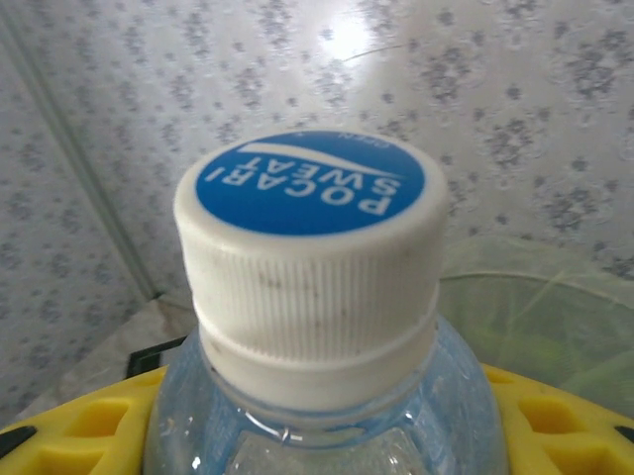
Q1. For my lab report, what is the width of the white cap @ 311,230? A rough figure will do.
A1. 4 centimetres

